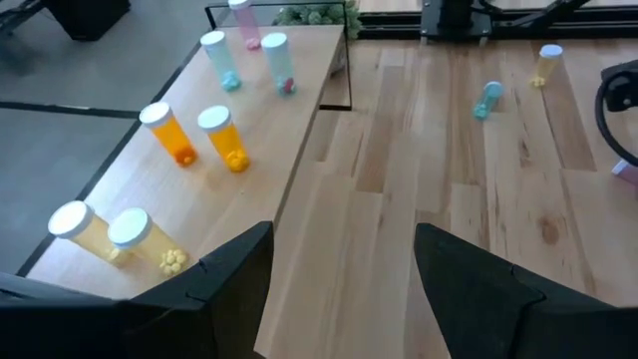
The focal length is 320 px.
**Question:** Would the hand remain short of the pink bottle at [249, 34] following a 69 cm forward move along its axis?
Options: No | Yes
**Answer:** No

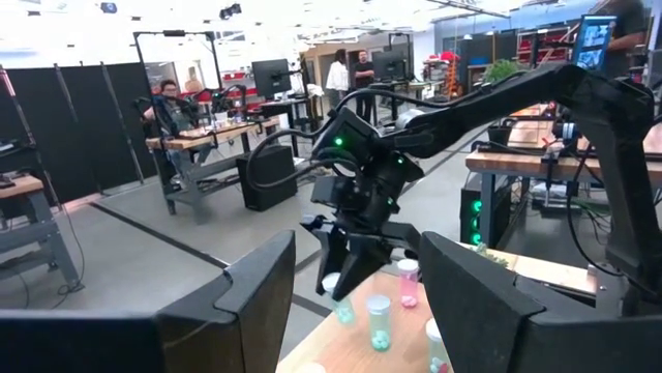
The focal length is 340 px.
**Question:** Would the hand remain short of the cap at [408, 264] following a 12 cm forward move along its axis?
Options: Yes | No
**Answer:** Yes

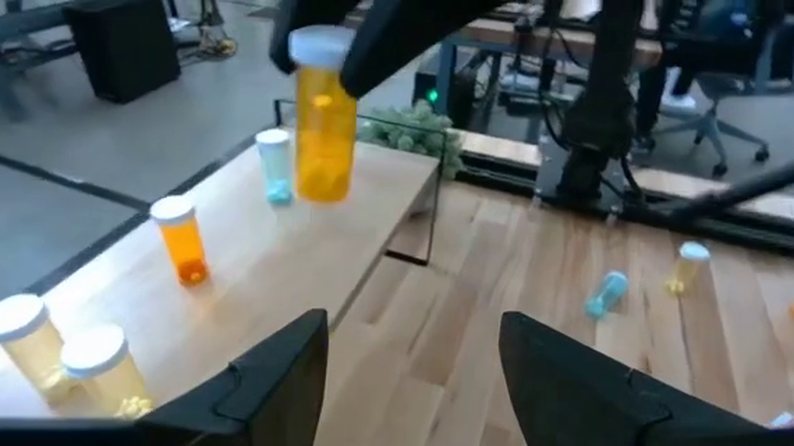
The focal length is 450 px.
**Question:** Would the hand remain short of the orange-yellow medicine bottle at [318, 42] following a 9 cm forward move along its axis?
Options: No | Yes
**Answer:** No

